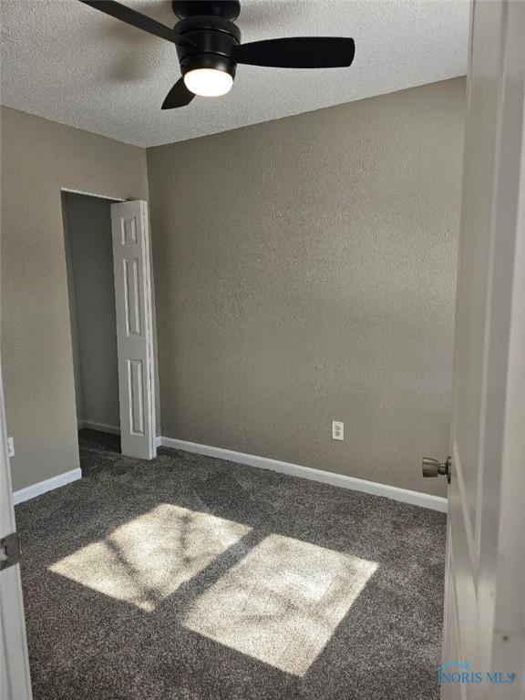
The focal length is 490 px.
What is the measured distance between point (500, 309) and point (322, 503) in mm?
2750

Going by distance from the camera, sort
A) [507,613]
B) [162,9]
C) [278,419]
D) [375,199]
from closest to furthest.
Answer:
[507,613]
[162,9]
[375,199]
[278,419]

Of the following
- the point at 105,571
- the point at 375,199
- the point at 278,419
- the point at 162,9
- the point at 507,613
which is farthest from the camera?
the point at 278,419

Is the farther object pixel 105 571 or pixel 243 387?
pixel 243 387

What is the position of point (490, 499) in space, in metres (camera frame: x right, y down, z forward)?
(0.24, 0.16, 0.52)

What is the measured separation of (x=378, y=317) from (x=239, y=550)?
1592mm

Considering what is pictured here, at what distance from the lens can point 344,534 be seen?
8.81 ft

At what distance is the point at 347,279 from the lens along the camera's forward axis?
311 cm

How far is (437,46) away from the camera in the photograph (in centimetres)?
225

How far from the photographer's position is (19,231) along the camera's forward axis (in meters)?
3.10

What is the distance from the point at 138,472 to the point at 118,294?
55.2 inches

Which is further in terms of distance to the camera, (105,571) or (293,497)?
(293,497)

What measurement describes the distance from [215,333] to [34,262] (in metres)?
1.35

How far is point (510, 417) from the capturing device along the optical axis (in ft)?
1.44

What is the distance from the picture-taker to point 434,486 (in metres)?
2.94

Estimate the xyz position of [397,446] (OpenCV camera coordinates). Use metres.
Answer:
(0.86, 0.61, 3.07)

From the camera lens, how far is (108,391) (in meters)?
4.59

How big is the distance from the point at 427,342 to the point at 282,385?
3.54ft

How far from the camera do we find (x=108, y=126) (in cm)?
337

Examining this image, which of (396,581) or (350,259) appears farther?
(350,259)

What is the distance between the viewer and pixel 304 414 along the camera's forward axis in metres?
3.41

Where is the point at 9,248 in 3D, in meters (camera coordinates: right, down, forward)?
(-1.60, -0.64, 3.06)

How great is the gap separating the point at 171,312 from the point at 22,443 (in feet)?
4.84
